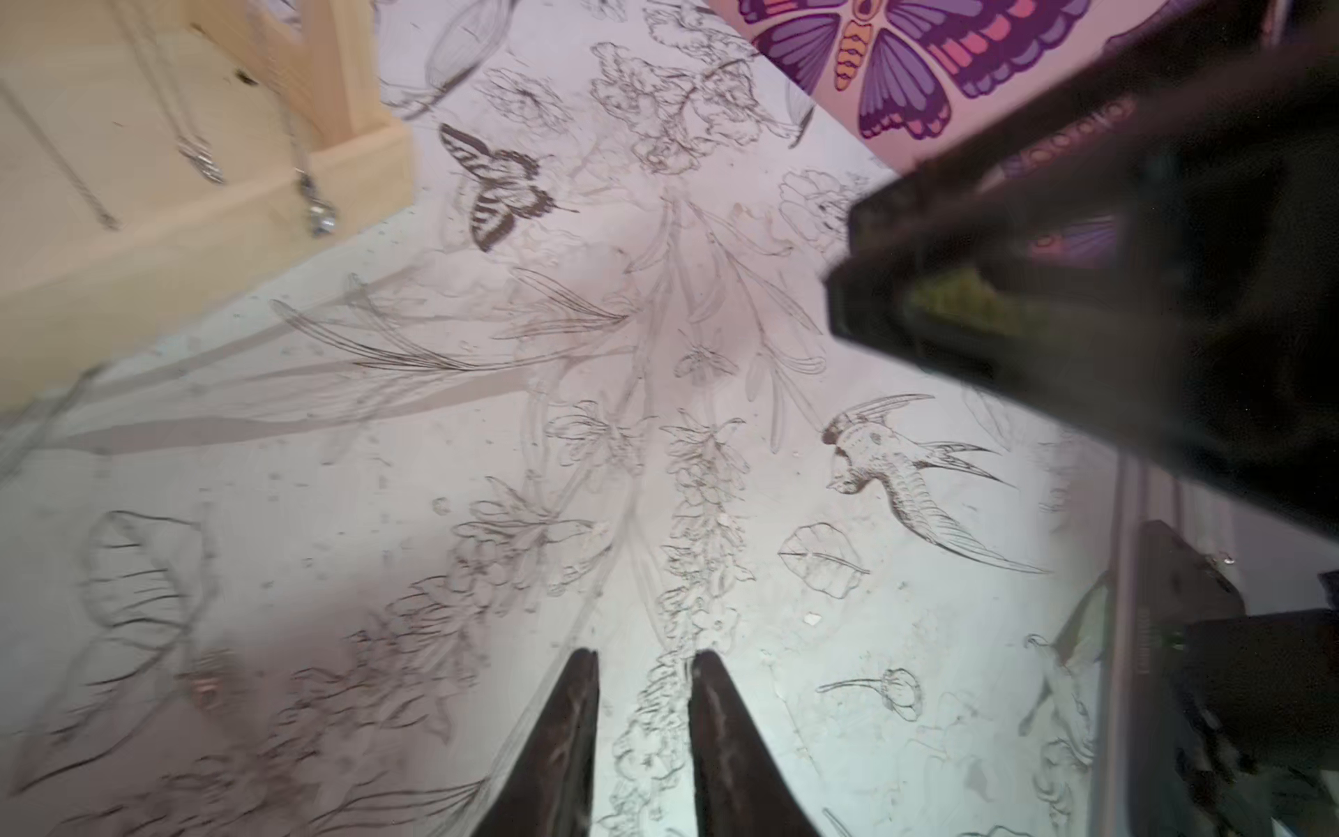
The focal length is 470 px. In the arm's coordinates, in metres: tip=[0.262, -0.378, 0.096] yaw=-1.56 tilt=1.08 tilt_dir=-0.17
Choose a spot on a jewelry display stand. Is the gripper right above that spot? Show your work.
Jewelry display stand: at (100, 289)
Going straight down, the gripper lands at: (566, 700)
Gap right in the picture ≈ -0.168 m
Gap up in the picture ≈ 0.104 m
Picture right, in the arm's axes = (cos(yaw), sin(yaw)) = (cos(-1.56), sin(-1.56)) = (0.011, -1.000)
Picture up, in the arm's axes = (-sin(yaw), cos(yaw)) = (1.000, 0.011)
Move = gap right × picture right + gap up × picture up = -0.168 × (0.011, -1.000) + 0.104 × (1.000, 0.011) = (0.102, 0.169) m
New position = tip + move = (0.262, -0.378) + (0.102, 0.169) = (0.364, -0.209) m
Length of the move = √(0.102² + 0.169²) = 0.197 m
Lined up (within 0.02 m)? 0.197 ≥ 0.02, so no
